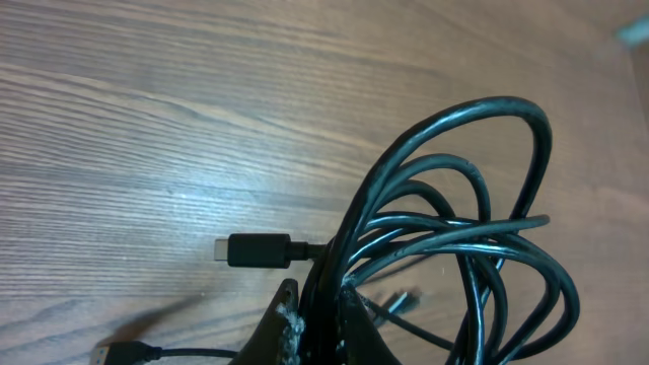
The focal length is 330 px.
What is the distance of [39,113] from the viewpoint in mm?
239

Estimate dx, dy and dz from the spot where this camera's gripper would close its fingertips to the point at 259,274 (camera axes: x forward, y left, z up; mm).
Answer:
(189, 56, -45)

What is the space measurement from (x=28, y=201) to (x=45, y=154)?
1.36 inches

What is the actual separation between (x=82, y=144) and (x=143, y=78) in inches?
2.84

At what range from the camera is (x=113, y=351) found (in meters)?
0.223

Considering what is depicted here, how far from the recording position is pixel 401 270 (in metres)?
0.349

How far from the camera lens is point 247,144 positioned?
303 millimetres

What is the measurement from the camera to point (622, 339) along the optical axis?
0.501 m

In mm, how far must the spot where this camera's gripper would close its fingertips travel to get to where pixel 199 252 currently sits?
201

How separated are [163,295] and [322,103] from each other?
23.0 cm

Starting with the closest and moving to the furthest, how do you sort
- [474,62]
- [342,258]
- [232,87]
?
[342,258] → [232,87] → [474,62]

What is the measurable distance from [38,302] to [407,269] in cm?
31.0

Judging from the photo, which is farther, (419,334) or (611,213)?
(611,213)

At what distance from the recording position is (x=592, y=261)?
0.509 m

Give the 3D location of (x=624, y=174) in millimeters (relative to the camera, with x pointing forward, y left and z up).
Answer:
(611, -560, 15)

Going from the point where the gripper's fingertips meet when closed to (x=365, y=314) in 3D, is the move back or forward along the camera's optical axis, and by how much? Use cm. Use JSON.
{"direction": "back", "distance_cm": 2.2}

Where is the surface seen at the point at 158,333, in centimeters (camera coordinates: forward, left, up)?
(24.3, 12.4, -11.2)

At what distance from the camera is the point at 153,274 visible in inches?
9.82

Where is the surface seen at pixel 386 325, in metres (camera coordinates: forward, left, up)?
(0.329, -0.061, -0.143)

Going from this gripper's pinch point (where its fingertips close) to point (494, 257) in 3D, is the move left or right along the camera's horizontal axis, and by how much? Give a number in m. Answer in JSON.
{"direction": "right", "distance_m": 0.059}

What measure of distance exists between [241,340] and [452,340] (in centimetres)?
23.1

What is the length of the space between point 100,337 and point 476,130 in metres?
0.461

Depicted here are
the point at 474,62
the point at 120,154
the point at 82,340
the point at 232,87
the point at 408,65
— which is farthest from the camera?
the point at 474,62

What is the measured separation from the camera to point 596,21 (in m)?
0.695

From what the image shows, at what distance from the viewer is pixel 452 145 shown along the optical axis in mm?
422

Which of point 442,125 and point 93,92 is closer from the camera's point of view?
point 442,125

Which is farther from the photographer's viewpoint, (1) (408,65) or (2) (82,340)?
(1) (408,65)
